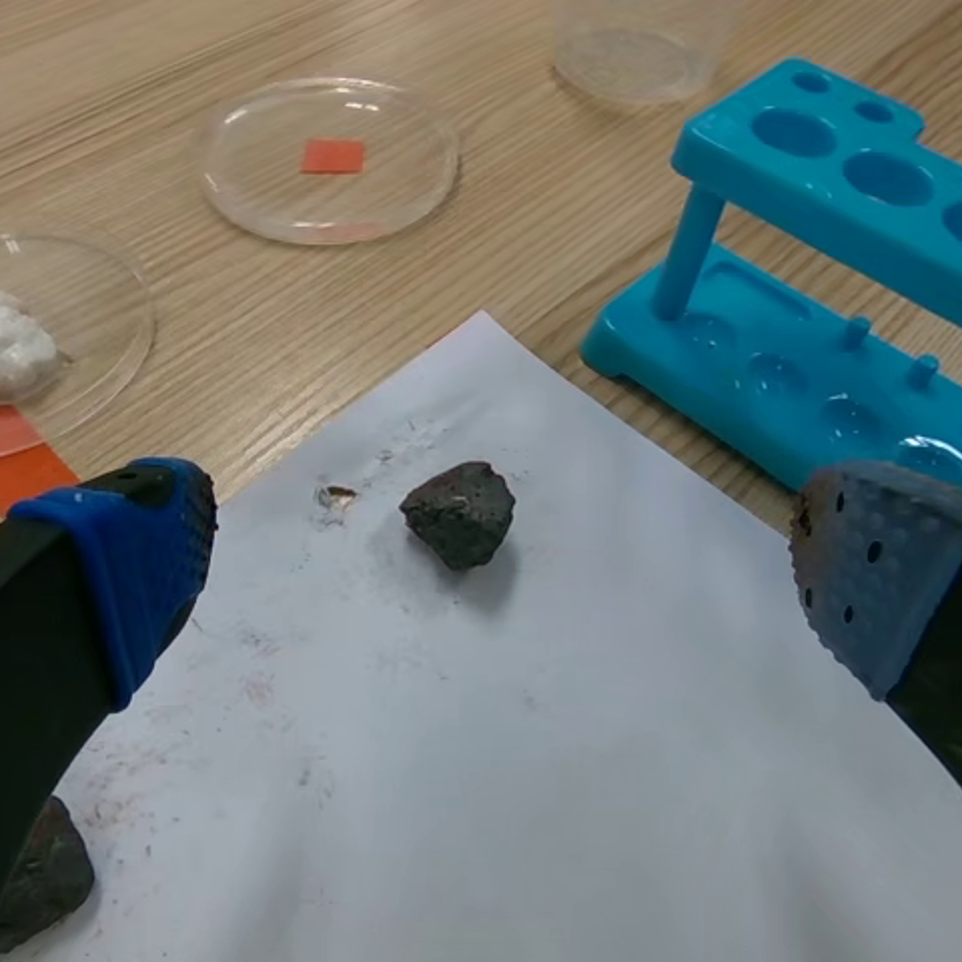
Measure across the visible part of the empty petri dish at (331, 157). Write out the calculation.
True size ≈ 9.1 cm
Edge pixels: (199, 161), (457, 161)
Size in pixels = 457 - 199 = 258 px
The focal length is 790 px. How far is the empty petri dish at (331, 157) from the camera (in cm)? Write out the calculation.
Distance from the camera = focal length × true size / size in pixels = 790 × 9.1 / 258 = 27.9 cm
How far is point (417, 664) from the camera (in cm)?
17.6
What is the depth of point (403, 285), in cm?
24.5
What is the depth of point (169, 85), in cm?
30.5
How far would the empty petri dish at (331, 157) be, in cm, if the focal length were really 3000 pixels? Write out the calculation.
Distance from the camera = focal length × true size / size in pixels = 3000 × 9.1 / 258 = 105.8 cm
